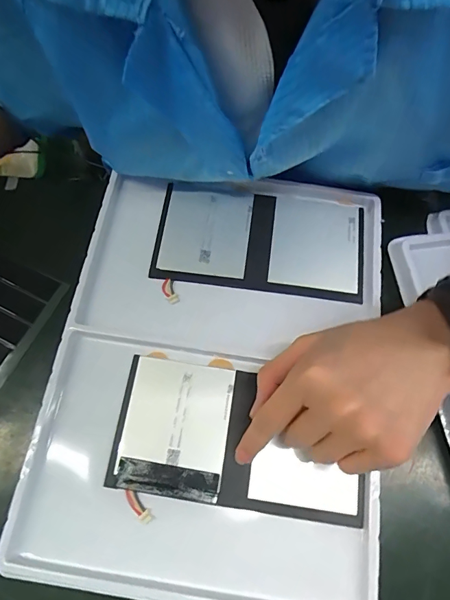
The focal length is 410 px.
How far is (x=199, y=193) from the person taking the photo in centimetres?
36.1

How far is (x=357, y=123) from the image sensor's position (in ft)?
0.87

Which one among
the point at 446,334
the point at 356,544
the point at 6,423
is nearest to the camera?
the point at 446,334

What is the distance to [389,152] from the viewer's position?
293 mm

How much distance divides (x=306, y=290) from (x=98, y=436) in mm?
197

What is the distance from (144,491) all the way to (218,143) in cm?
24.4

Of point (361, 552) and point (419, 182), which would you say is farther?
point (419, 182)

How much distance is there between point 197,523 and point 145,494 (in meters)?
0.04

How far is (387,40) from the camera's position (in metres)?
0.20

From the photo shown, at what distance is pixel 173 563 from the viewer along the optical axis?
0.26 metres

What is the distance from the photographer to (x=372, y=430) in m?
0.21

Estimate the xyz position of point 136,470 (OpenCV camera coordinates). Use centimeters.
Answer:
(-6.1, 11.7, 28.0)

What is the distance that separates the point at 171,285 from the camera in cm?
33.2

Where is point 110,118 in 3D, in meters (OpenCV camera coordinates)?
(-0.077, -0.122, 0.274)

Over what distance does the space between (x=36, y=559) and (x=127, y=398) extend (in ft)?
0.36

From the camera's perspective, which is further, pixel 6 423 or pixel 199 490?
pixel 6 423

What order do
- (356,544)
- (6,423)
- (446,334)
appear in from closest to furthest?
(446,334)
(356,544)
(6,423)

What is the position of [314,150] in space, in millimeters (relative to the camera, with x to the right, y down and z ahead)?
(64, -108, 292)

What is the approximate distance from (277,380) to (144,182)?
0.21 meters

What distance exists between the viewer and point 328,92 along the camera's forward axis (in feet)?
0.74

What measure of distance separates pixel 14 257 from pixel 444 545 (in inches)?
18.14

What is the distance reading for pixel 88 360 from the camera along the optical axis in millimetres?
302

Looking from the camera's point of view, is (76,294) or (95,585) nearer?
(95,585)
